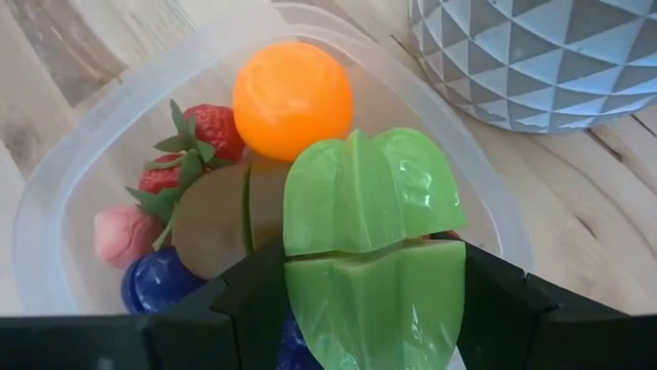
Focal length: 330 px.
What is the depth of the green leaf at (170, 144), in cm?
14.7
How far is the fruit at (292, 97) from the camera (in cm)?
13.5
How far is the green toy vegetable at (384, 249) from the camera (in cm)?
8.7
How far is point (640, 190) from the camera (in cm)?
15.9
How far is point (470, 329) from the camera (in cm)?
8.0
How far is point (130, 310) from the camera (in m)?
0.134
